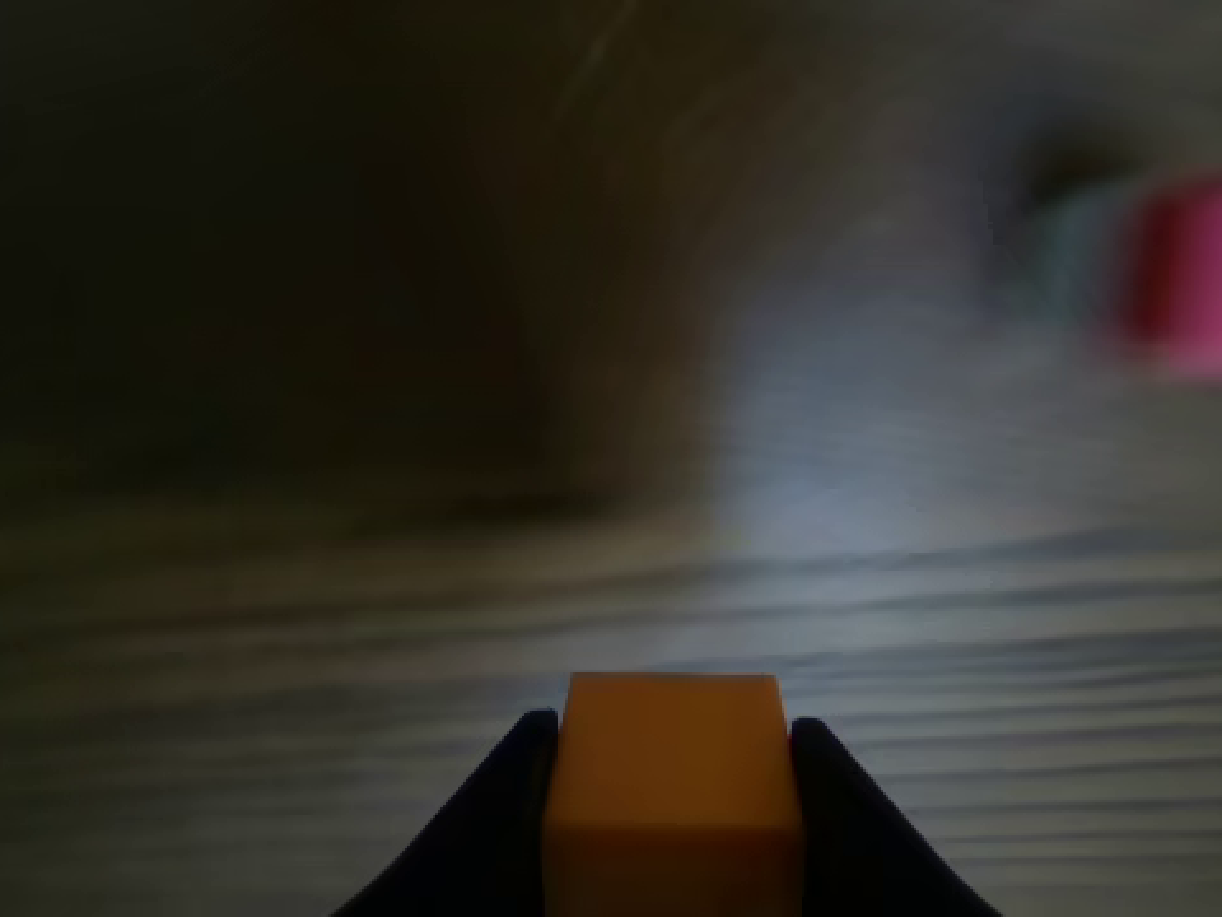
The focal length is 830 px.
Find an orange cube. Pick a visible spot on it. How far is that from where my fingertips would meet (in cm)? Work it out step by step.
Where the fingertips would meet: pixel (665, 764), depth: about 9.7 cm
Orange cube: pixel (670, 811), depth: about 7.8 cm
Ahead = object depth - fingertip depth = 7.8 - 9.7 = -1.9 cm
Right of the fingertips: about 0.0 cm
Down from the fingertips: about -0.2 cm
Distance = sqrt(ahead^2 + right^2 + down^2) = sqrt((-1.9)^2 + 0.0^2 + (-0.2)^2) = 1.9 cm
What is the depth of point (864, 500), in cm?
16.2
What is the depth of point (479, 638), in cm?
16.1
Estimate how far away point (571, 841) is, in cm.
7.7
